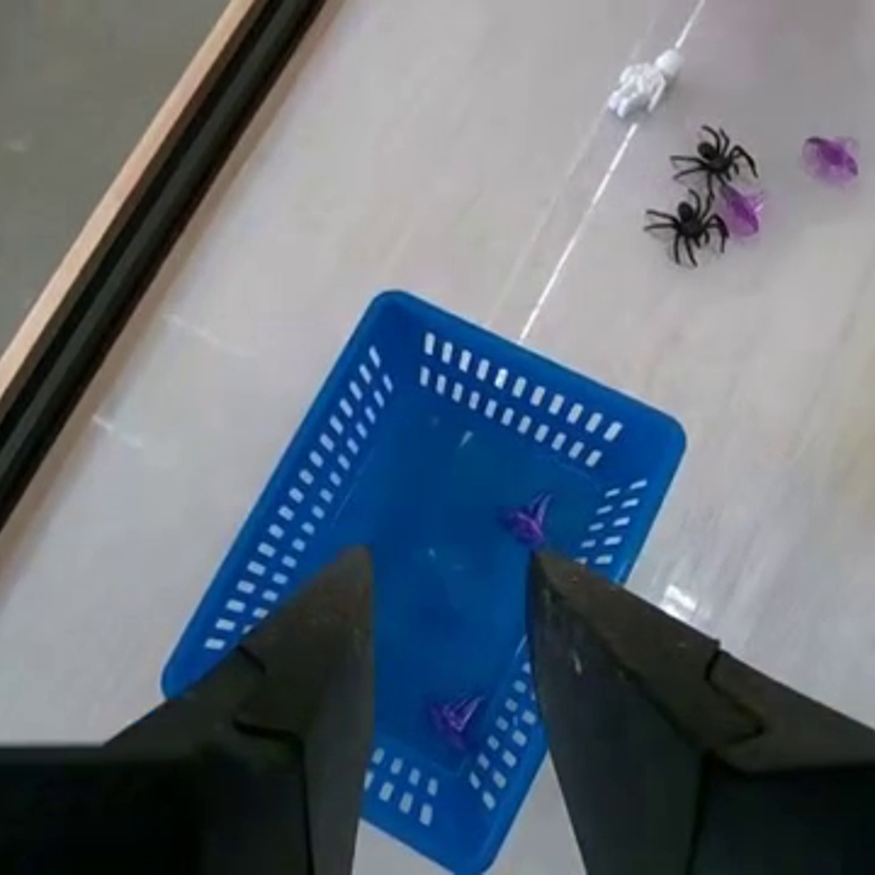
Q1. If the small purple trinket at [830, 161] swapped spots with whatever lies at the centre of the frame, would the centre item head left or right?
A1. right

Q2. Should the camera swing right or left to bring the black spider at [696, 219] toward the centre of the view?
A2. right

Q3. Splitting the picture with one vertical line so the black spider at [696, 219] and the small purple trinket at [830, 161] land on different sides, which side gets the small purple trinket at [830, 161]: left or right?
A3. right

